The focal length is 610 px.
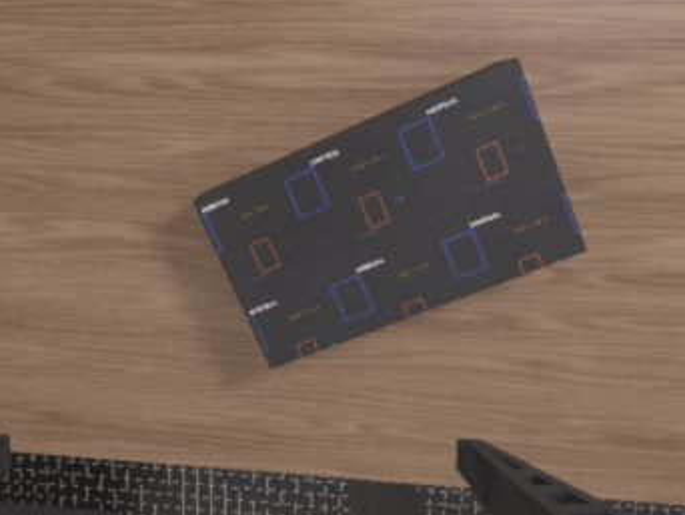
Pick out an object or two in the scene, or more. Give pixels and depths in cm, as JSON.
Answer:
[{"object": "box", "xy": [393, 215], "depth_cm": 33.5}]

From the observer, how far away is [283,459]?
0.407 metres

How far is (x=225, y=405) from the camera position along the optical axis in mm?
395

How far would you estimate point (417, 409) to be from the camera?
0.403m

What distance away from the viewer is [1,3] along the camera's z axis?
0.323 m

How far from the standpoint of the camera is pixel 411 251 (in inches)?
13.42
